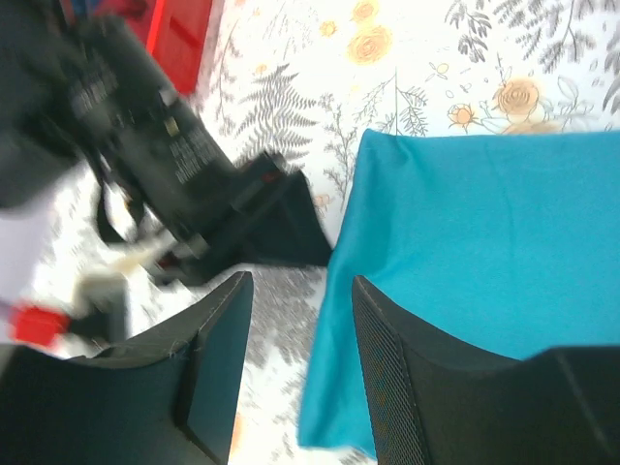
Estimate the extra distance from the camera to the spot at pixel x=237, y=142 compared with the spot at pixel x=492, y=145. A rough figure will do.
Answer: 0.15 m
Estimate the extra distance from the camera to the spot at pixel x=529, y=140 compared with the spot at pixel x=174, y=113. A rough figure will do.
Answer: 0.04 m
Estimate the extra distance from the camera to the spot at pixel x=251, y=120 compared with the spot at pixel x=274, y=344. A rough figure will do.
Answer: 0.08 m
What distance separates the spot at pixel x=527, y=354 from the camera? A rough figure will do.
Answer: 0.22 m
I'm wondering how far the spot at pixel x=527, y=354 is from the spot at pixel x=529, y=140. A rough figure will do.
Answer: 0.13 m
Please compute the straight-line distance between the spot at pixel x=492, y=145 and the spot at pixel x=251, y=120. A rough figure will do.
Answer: 0.24 m
